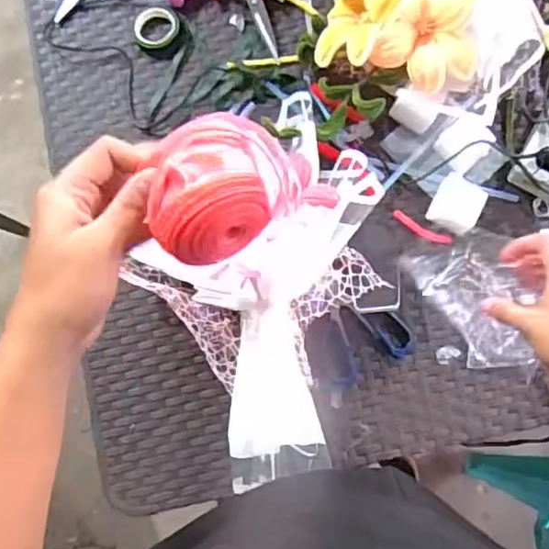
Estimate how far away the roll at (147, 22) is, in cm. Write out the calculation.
Opposite edges: (133, 28), (180, 28)
Physical size ≈ 5.9 cm
Size in pixels = 180 - 133 = 47 px
Focal length ≈ 620 px
Depth = focal length * physical size / size in pixels = 620 * 5.9 / 47 = 77.8 cm
